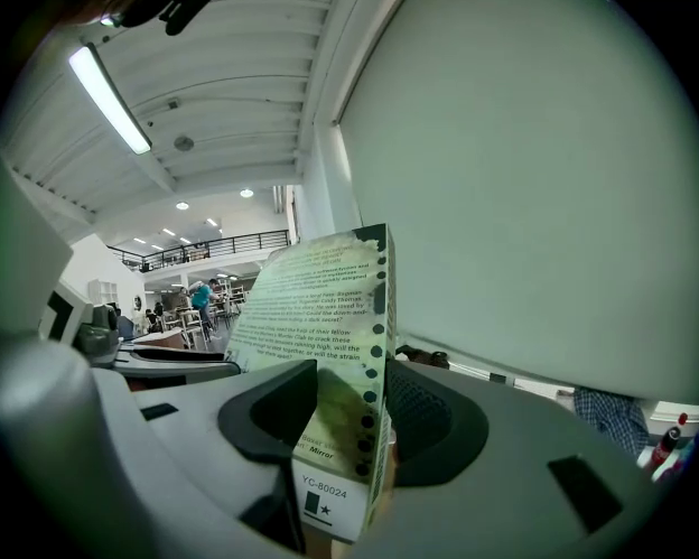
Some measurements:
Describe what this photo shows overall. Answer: A wide-angle view from a gripper shows the scene in front of it, with dark-padded jaws in the foreground. Behind is a large, bright indoor space with a white ceiling, long lights and an upper level with a railing. A large pale panel fills much of the right side, and a person in a blue top is in the background.
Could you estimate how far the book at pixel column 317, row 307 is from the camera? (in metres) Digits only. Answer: 0.127
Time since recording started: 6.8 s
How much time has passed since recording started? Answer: 6.8 seconds have passed since recording started.
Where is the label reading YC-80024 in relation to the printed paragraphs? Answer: Below them
